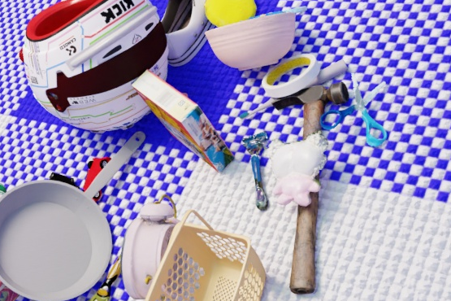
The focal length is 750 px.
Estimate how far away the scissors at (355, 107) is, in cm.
108.7
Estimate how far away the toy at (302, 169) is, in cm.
104.6
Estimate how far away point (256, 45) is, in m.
1.186
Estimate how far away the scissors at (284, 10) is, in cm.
127.5
